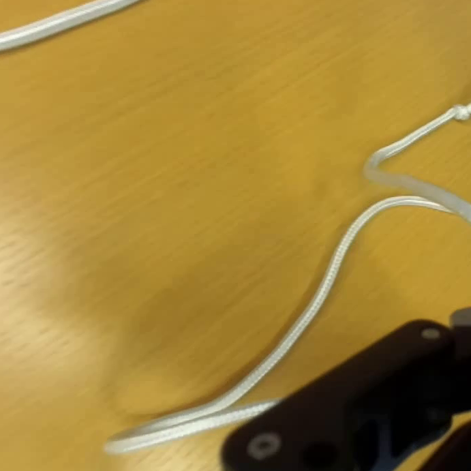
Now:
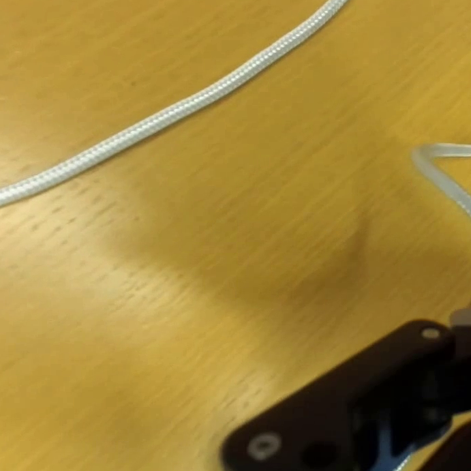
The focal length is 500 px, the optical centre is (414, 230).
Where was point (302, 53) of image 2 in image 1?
[116, 22]
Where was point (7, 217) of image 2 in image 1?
out of view
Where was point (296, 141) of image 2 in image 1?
[99, 102]
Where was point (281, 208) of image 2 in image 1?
[71, 163]
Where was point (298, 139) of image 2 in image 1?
[101, 100]
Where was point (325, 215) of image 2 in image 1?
[122, 177]
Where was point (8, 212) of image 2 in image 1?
out of view
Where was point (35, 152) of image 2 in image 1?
out of view
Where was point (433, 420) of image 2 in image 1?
on the gripper
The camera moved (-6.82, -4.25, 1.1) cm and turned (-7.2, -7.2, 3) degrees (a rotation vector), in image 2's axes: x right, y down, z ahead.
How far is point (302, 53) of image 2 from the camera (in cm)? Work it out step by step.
Same point in image 1: (116, 22)
Lens distortion: small
Without the rotation = (116, 22) rotated by (7.2, 7.2, -3) degrees = (170, -24)
Parallax in x = 170 − 302 = -132 px
Pixels from centre = 170 − 414 = -244 px
Depth = (focal length × move right − pixels from centre × move ahead) / parallax = (500 × (-6.82) − (-244) × 1.1) / (-132) = (-3410 − (-268.4)) / (-132) = -3141.6 / (-132) = 23.8 cm
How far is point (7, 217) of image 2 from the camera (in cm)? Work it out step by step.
Same point in image 1: out of view, so can't triangulate
Depth by eye ≈ 19.3 cm
